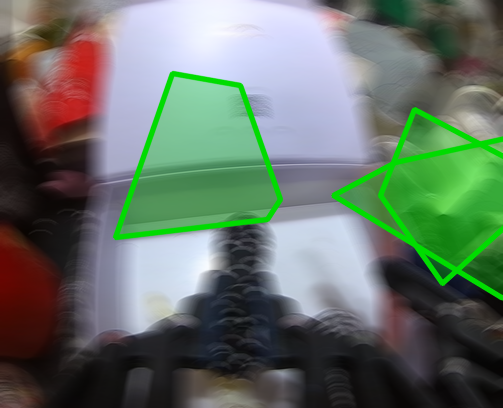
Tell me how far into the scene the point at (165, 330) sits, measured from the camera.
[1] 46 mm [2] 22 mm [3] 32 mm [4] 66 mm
4

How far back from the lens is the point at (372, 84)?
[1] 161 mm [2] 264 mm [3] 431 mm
3

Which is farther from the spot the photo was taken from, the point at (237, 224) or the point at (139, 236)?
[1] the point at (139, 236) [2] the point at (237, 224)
1

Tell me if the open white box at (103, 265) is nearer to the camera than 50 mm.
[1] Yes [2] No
2

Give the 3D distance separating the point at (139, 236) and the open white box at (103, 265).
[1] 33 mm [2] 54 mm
2

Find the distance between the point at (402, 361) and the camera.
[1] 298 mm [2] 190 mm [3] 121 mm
3

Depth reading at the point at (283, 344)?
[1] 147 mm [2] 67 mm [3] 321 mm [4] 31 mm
2

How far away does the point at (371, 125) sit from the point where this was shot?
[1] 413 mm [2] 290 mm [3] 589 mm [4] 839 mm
2

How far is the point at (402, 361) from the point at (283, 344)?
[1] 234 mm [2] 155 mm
2

